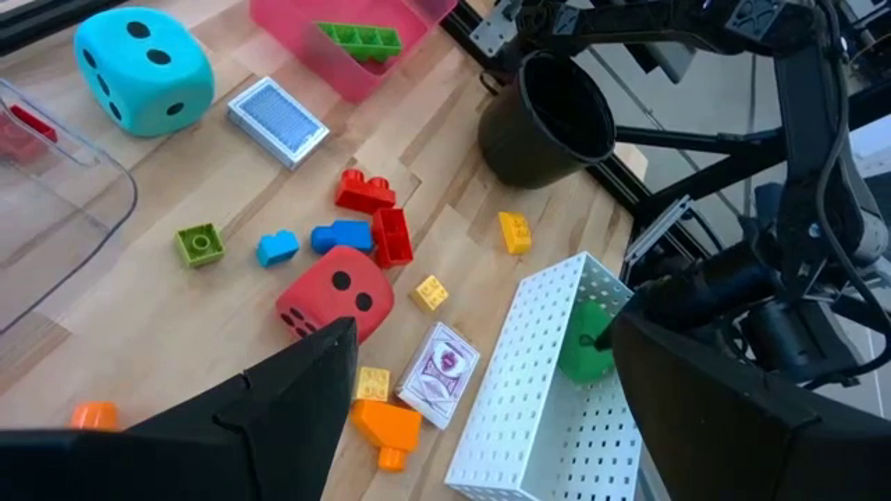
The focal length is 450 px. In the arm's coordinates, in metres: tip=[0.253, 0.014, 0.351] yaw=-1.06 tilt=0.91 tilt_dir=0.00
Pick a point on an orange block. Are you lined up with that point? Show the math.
Orange block: at (387, 423)
Where the gripper would land if lowered straight down: (242, 417)
Offset right in the picture: about 0.127 m
Offset up in the picture: about -0.003 m
Picture right, in the arm's axes = (cos(yaw), sin(yaw)) = (cos(-1.06), sin(-1.06)) = (0.489, -0.872)
Picture up, in the arm's axes = (-sin(yaw), cos(yaw)) = (0.872, 0.489)
Move = offset right * picture right + offset up * picture up = 0.127 * (0.489, -0.872) + (-0.003) * (0.872, 0.489) = (0.059, -0.112) m
Target = tip + move = (0.253, 0.014) + (0.059, -0.112) = (0.312, -0.098) m
Distance to move = sqrt(0.059^2 + (-0.112)^2) = 0.127 m
Lined up (within 0.02 m)? 0.127 >= 0.02, so no
